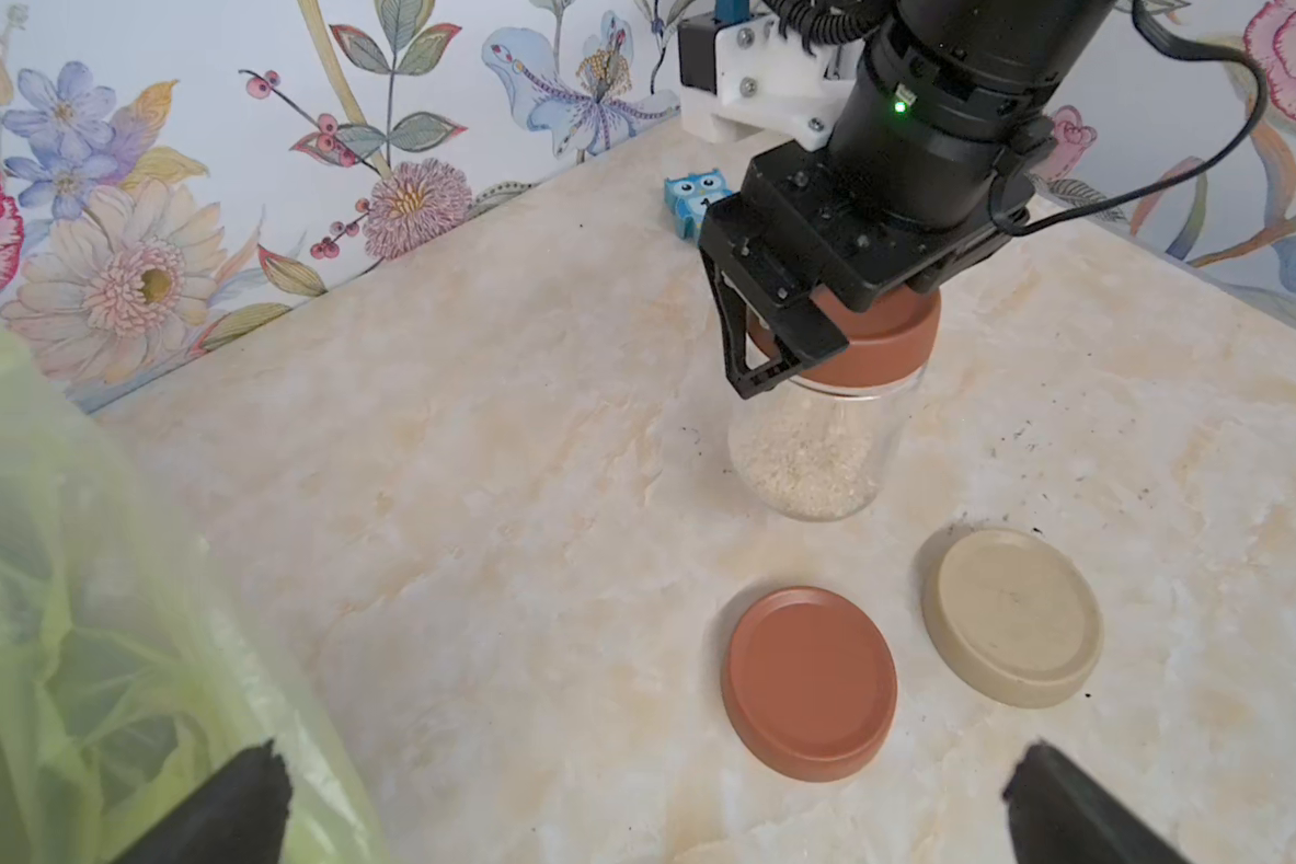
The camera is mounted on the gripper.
Question: To grasp the lid at pixel (811, 668), what opening width is needed?
Answer: approximately 8.0 cm

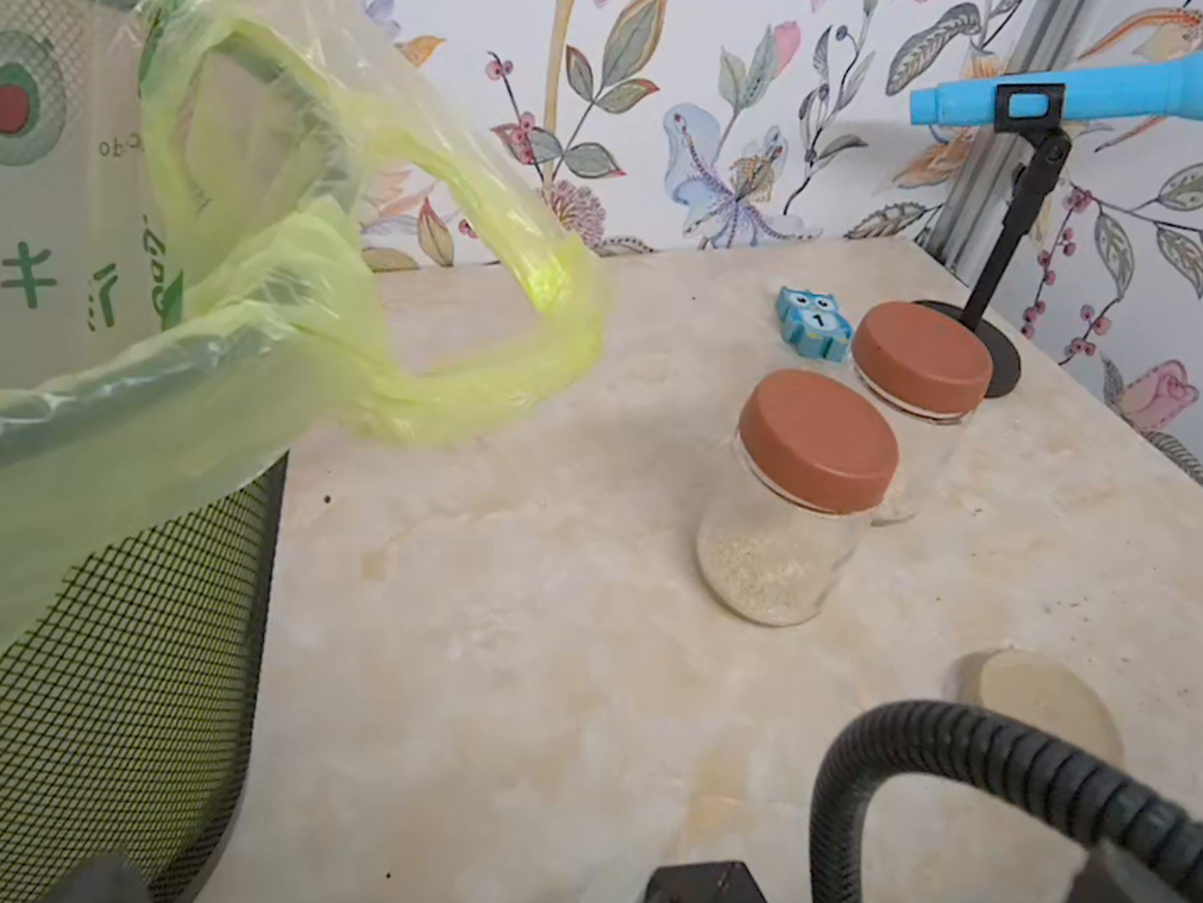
Question: To grasp the jar at pixel (812, 453), what opening width is needed?
Answer: approximately 7.7 cm

